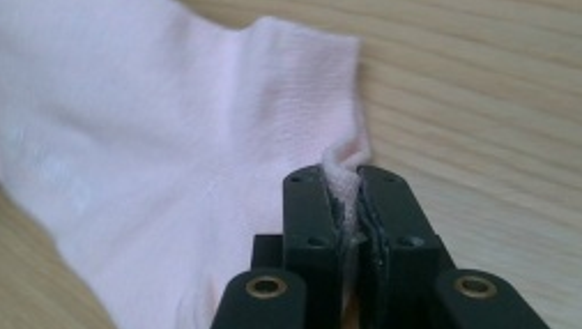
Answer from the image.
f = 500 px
<question>0.058 m: is the spot at (394,90) farther than that from the camera?</question>
<answer>Yes</answer>
<question>Along the viewing direction, how far away is the spot at (109,134) in m? Roughly is fine.</question>
<answer>0.13</answer>
<question>How far away from the viewer does the spot at (180,311) sit in m? Roughly is fine.</question>
<answer>0.10</answer>
<question>The spot at (180,311) to the spot at (541,21), how far in m? Roughly is fine.</question>
<answer>0.11</answer>
